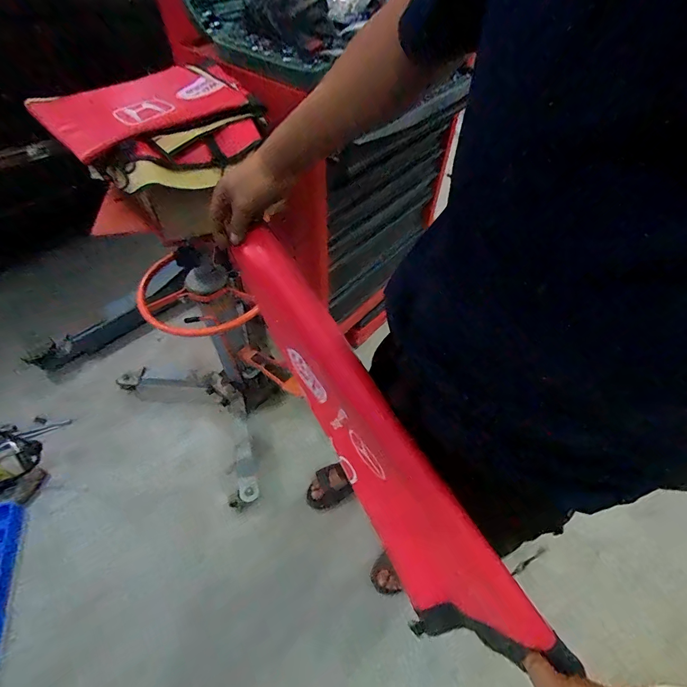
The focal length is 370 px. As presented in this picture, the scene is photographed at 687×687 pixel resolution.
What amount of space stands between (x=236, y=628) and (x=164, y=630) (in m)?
0.204

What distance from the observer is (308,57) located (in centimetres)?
75.6

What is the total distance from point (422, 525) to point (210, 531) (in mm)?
943

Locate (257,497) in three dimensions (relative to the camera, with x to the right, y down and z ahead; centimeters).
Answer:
(-28.1, 50.1, 119.9)

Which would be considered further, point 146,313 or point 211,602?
point 211,602

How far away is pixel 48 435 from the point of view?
135.8 cm

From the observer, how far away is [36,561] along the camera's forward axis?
3.622 feet

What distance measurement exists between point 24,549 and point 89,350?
0.734m

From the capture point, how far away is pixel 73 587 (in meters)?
1.079

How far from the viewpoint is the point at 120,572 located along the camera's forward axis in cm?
112.5

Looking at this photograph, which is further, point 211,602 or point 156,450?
point 156,450

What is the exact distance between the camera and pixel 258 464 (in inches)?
48.43

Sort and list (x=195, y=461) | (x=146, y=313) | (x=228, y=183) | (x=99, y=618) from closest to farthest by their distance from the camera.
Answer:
(x=228, y=183), (x=146, y=313), (x=99, y=618), (x=195, y=461)

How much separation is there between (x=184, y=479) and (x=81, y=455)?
0.407 metres

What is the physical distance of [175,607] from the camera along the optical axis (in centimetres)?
108.8

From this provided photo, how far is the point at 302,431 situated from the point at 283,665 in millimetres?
663

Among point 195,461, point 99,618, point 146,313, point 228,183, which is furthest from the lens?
point 195,461

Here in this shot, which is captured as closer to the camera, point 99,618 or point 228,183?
point 228,183

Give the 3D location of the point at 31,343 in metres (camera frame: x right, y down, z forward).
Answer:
(-1.149, 0.001, 1.354)

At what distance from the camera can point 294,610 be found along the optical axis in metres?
1.138

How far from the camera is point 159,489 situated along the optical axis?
128.3 centimetres

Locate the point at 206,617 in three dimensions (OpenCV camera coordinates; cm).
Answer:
(-40.8, 81.8, 109.7)

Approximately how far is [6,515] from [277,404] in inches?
35.55
